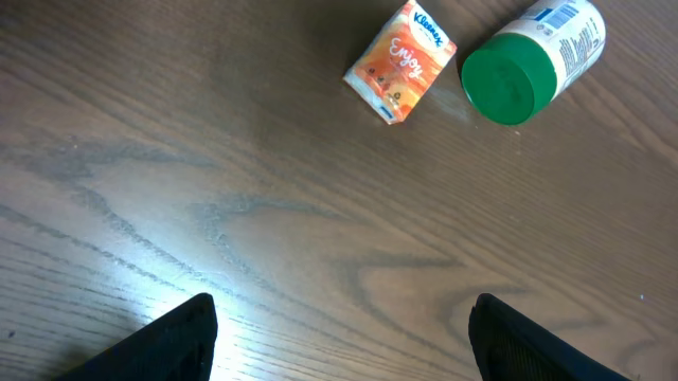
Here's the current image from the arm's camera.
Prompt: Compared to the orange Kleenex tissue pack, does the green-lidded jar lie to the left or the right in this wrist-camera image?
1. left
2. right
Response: 2.

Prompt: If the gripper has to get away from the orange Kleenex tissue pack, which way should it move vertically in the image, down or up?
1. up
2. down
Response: 2.

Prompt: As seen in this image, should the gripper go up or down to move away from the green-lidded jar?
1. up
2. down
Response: 2.

